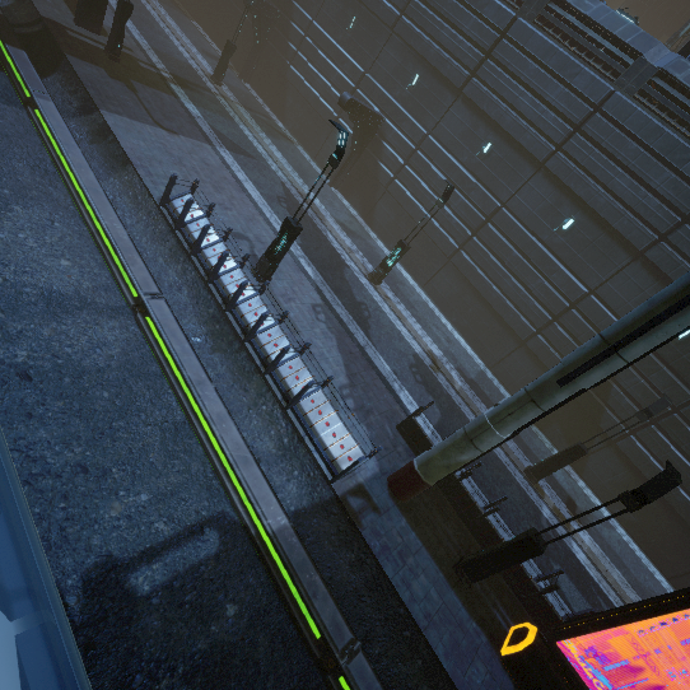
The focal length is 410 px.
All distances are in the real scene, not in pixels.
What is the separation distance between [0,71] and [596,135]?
79.5ft

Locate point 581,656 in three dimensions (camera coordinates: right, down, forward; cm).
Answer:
(634, 841, 1106)

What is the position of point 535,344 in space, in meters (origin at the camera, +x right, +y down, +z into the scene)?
(9.45, 0.00, 20.89)

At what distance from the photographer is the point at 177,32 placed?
28504 millimetres

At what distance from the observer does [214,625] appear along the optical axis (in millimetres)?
7674

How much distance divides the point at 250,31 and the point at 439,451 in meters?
33.5

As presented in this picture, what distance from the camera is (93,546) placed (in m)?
7.28

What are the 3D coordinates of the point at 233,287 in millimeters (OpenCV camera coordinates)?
(-3489, -1785, 12555)

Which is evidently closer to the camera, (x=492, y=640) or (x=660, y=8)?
(x=492, y=640)

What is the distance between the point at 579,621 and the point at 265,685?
713cm

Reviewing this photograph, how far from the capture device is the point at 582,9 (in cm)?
1905

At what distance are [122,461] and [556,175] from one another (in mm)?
21092

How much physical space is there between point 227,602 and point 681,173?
21906 millimetres

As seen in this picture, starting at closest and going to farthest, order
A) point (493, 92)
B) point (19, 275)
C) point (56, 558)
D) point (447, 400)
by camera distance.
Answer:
point (56, 558), point (19, 275), point (447, 400), point (493, 92)

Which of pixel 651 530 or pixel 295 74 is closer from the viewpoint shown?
pixel 651 530

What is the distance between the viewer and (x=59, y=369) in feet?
29.7

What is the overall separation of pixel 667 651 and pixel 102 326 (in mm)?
21859

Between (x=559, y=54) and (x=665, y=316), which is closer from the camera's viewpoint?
(x=665, y=316)

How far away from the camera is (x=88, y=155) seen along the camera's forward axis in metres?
14.6

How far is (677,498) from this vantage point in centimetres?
1816

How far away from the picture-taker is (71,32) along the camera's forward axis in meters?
18.3

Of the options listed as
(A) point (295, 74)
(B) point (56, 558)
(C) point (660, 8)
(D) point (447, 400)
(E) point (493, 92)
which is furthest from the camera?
(C) point (660, 8)

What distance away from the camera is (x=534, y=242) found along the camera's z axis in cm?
2049
